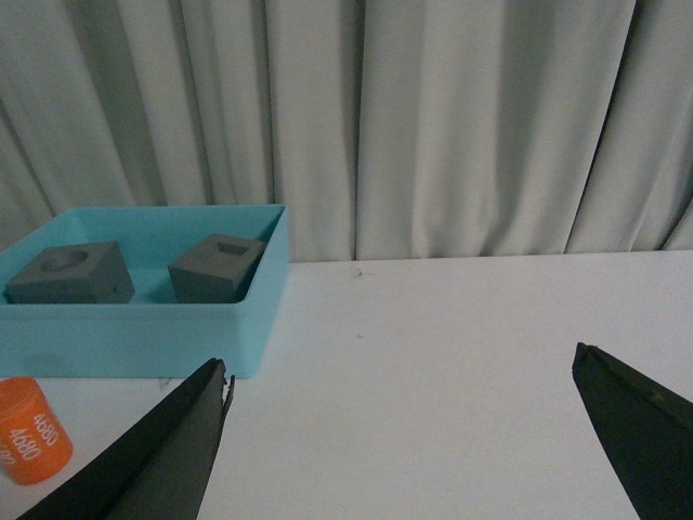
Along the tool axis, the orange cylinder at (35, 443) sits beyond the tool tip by 15.3 cm.
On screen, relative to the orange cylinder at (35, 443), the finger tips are higher.
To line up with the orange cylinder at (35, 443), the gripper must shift left.
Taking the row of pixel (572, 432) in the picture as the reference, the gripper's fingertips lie above it.
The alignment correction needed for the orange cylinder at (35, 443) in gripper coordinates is 26.4 cm left and 23.2 cm down.
